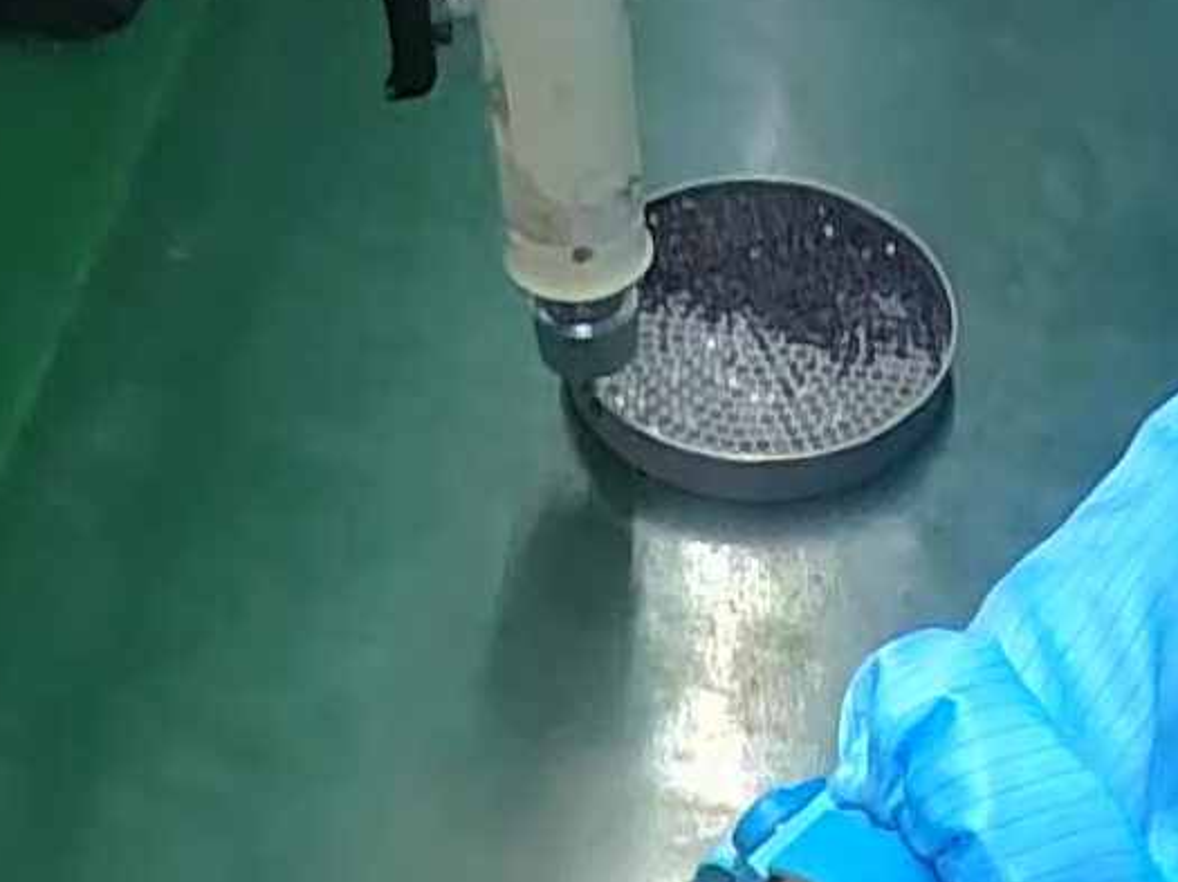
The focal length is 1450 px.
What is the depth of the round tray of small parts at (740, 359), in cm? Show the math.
Opposite edges: (568, 381), (952, 379)
True size ≈ 11.4 cm
Apparent size = sqrt((952 - 568)^2 + (381 - 379)^2) = 384 px
Distance = focal length * true size / apparent size = 1450 * 11.4 / 384 = 43.0 cm
